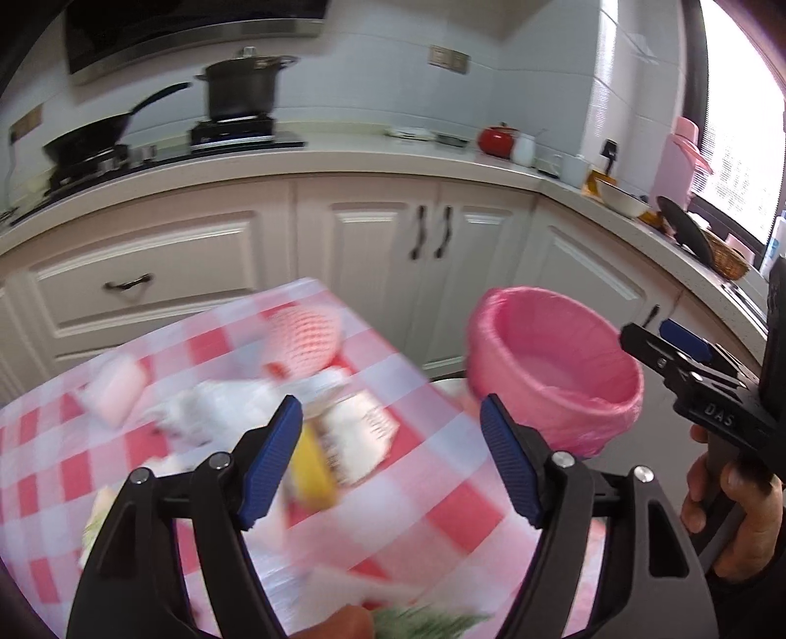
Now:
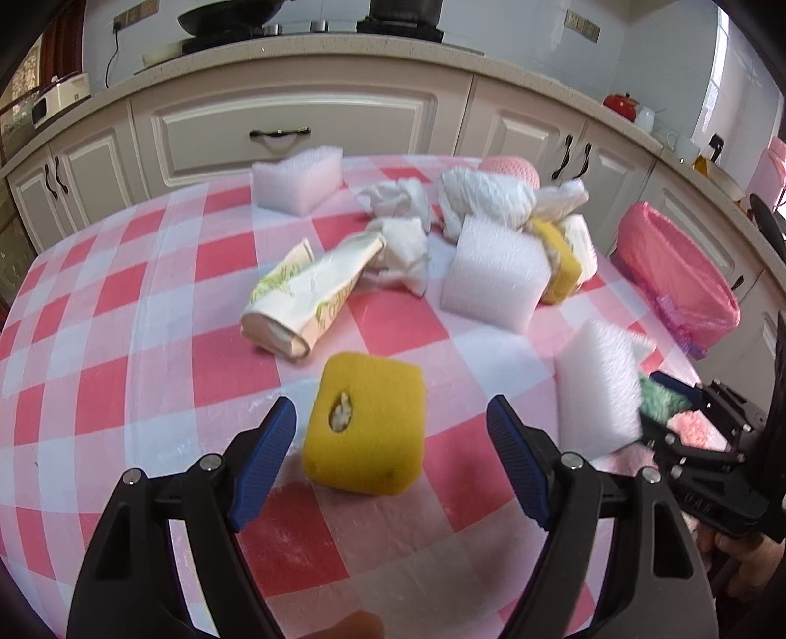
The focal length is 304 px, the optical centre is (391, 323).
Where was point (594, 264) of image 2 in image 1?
[379, 448]
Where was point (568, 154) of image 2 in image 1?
[424, 227]
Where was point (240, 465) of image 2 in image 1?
on the gripper
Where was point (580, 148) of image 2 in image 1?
[439, 215]
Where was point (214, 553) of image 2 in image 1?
on the gripper
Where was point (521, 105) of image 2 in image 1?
[355, 192]
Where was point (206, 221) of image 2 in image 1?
[62, 432]
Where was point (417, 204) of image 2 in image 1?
[181, 425]
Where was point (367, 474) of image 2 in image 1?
out of view
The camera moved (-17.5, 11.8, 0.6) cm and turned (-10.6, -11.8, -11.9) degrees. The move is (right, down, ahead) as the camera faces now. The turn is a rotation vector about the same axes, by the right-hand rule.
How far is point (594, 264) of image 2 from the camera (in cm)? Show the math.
Match in image 1: (379, 448)
Lens distortion: too large to triangulate
Depth ~ 24.5 cm
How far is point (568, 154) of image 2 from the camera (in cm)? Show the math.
Match in image 1: (424, 227)
Lens distortion: too large to triangulate
Depth ~ 54.5 cm
